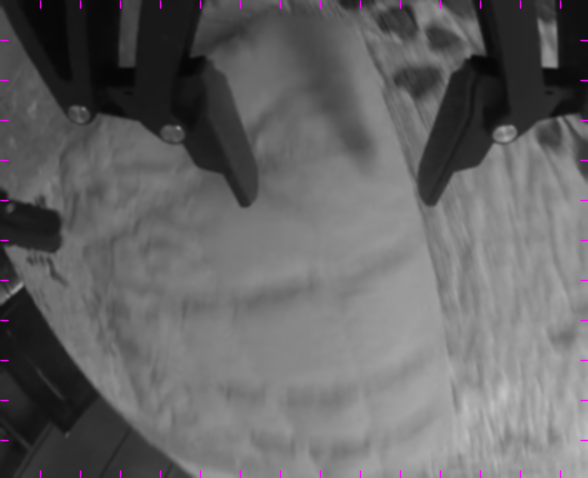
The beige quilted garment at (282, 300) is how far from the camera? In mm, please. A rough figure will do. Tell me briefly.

I'd estimate 163 mm.

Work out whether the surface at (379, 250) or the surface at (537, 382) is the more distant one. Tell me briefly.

The surface at (537, 382) is deeper.

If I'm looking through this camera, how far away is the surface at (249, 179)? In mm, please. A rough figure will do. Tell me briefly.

I'd say 118 mm.

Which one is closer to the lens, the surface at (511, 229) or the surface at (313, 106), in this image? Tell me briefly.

Closer: the surface at (313, 106)

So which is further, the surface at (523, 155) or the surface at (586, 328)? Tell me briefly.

The farther one is the surface at (586, 328).

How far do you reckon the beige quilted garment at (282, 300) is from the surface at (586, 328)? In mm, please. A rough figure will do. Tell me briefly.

Approximately 218 mm.

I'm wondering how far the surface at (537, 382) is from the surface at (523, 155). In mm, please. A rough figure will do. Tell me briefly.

About 194 mm, straight-line.

